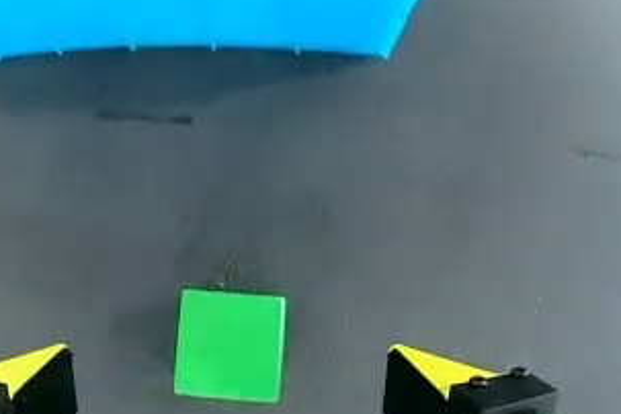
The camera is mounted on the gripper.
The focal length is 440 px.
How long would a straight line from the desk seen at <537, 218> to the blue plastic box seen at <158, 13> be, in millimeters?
167 mm
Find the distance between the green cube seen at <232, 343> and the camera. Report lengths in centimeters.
11.2 cm
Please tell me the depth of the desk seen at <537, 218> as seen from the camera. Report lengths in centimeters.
14.6 cm
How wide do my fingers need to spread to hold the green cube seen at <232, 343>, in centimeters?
2.8 cm
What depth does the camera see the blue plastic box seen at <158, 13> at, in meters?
0.146 m
